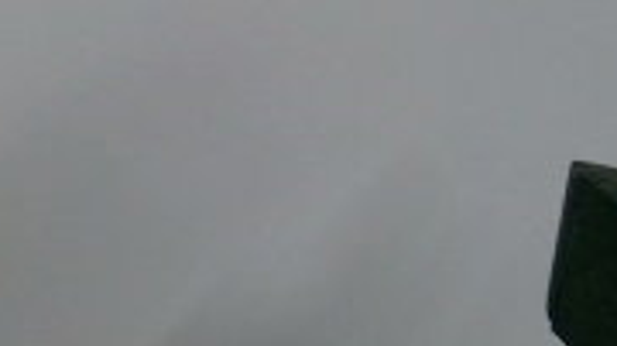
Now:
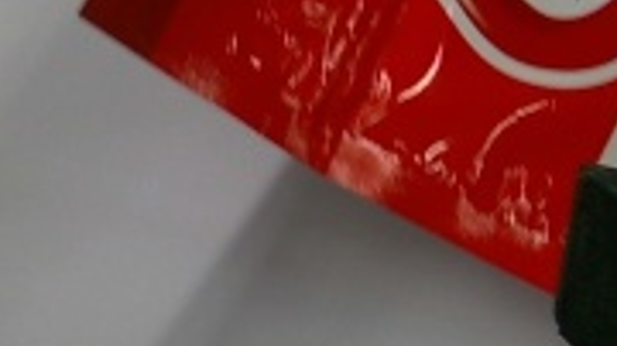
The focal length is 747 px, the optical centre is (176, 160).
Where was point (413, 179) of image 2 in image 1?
moved
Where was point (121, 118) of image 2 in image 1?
out of view
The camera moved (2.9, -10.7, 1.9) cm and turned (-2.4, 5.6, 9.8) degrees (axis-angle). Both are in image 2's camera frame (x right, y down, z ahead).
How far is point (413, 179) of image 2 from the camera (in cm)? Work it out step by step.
Same point in image 1: it moved, so can't triangulate
Depth ≈ 13.9 cm
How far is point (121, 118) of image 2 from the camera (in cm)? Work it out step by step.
Same point in image 1: out of view, so can't triangulate
Depth ≈ 20.5 cm
